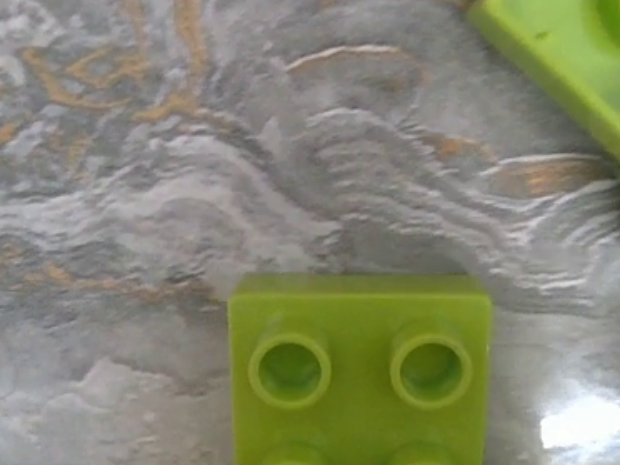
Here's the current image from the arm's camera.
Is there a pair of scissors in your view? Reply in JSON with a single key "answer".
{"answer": "no"}
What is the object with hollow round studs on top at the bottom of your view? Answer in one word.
Brick
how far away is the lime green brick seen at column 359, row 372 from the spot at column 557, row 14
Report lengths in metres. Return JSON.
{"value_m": 0.046}
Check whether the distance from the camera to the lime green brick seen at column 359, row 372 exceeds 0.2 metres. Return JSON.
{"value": false}
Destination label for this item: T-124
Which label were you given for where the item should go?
T-124
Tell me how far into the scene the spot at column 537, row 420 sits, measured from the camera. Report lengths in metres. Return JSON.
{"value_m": 0.090}
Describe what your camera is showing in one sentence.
A lime green toy brick with hollow round studs sits on a grey marble-patterned surface with orange-brown streaks, and part of another green piece shows in the top right corner.
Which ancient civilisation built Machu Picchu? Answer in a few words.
The Inca
